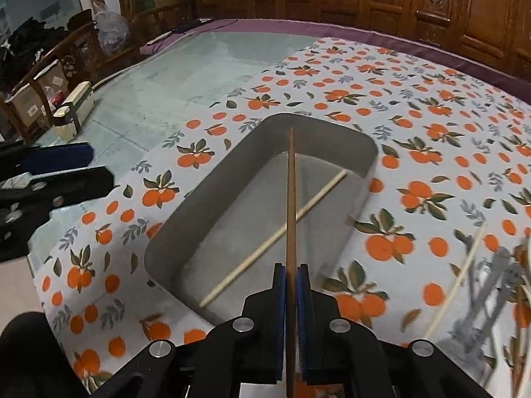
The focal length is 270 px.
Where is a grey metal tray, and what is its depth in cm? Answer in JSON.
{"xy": [235, 209], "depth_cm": 26.4}
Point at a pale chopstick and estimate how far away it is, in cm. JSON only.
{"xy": [480, 234], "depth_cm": 22.3}
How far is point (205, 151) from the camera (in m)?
0.329
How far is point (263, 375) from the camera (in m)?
0.067
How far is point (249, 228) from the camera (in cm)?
24.9
